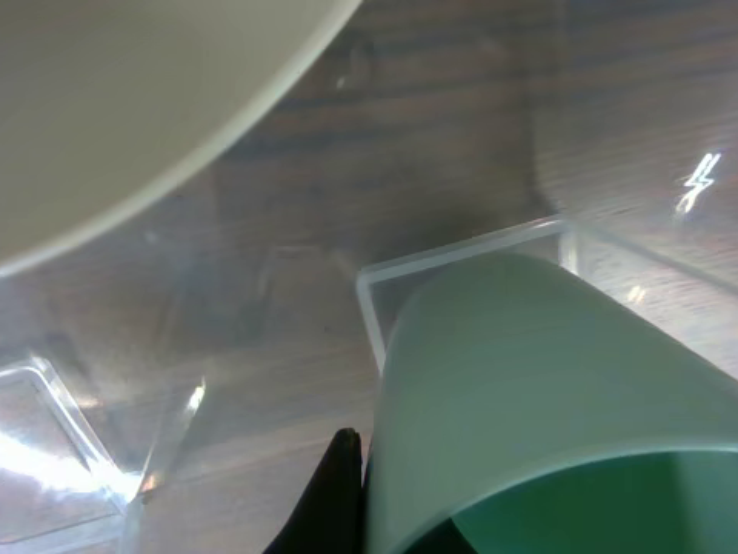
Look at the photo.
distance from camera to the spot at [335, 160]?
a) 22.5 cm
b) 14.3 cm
b
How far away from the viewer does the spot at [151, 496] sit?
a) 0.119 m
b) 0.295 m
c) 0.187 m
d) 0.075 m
c
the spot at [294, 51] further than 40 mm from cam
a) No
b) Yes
b
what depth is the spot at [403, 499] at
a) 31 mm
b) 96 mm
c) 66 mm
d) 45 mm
c
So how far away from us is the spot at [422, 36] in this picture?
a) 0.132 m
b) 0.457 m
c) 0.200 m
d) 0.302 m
a
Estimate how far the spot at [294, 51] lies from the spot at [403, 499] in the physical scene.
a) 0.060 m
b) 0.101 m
a
